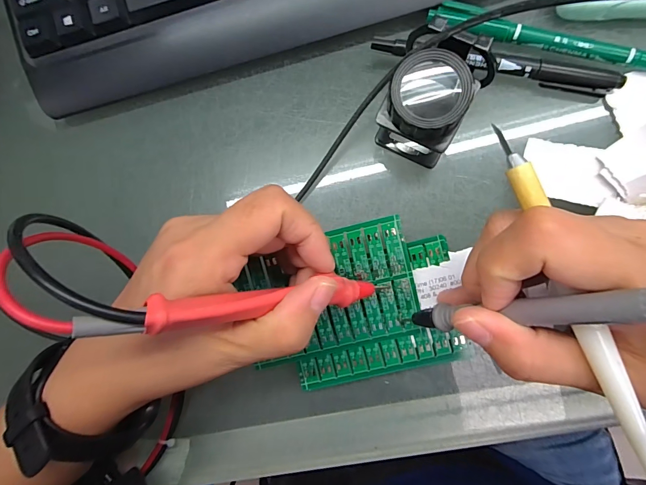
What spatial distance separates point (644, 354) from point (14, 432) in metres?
0.242

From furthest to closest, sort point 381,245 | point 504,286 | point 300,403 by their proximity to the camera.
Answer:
1. point 300,403
2. point 381,245
3. point 504,286

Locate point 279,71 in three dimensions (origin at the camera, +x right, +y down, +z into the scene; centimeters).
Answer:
(-2.9, -11.2, 23.1)

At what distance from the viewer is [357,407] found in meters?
0.218

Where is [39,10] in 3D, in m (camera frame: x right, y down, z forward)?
(-0.176, -0.144, 0.218)

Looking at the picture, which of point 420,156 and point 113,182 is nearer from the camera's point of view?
point 420,156

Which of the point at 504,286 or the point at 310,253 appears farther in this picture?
the point at 310,253

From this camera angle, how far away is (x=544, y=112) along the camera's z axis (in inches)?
8.31

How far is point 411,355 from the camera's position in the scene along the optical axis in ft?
0.670

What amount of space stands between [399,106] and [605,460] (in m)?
0.432

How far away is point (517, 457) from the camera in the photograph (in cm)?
35.8

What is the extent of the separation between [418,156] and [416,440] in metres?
0.173

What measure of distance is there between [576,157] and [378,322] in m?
0.146

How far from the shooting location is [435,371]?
214 millimetres

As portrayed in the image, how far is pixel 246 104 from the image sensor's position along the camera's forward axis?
23.4 cm

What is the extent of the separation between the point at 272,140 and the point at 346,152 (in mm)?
49

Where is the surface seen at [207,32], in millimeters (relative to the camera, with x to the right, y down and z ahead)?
(-72, -130, 219)

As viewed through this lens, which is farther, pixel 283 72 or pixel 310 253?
pixel 283 72

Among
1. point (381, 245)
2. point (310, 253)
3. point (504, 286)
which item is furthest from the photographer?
point (381, 245)

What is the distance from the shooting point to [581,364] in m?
0.128

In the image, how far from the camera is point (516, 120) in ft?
0.695

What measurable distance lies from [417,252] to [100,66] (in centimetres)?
23.8

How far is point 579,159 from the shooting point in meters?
0.199
